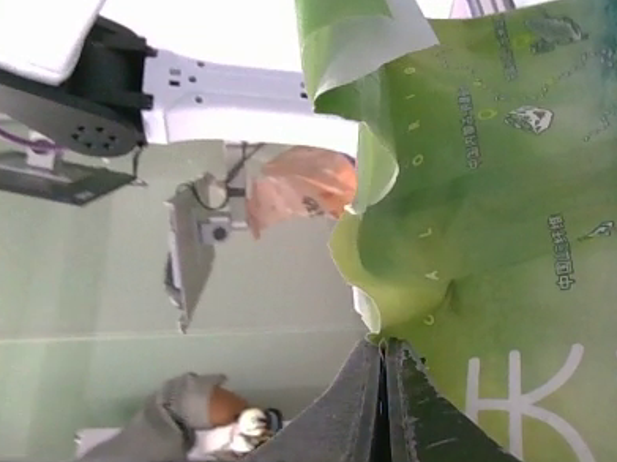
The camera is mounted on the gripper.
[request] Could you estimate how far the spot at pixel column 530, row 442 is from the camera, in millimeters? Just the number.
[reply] 128
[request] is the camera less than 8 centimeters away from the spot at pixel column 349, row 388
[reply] No.
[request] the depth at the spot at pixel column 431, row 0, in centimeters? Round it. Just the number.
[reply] 83
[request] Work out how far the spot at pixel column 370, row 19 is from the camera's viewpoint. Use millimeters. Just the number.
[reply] 129
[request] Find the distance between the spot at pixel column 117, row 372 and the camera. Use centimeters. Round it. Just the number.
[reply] 195
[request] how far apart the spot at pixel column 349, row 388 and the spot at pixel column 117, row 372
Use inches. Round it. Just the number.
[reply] 78
